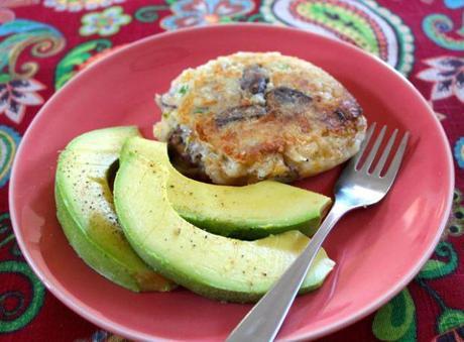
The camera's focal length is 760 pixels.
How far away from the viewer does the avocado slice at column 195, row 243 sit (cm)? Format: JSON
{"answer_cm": 32.1}
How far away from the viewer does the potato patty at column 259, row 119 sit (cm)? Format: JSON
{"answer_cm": 36.8}
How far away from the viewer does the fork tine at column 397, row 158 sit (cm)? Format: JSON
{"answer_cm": 37.1}
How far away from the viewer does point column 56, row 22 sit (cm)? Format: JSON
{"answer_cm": 50.8}
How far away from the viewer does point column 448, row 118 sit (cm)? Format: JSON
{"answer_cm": 42.2}
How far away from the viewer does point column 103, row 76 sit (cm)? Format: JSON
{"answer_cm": 41.9}
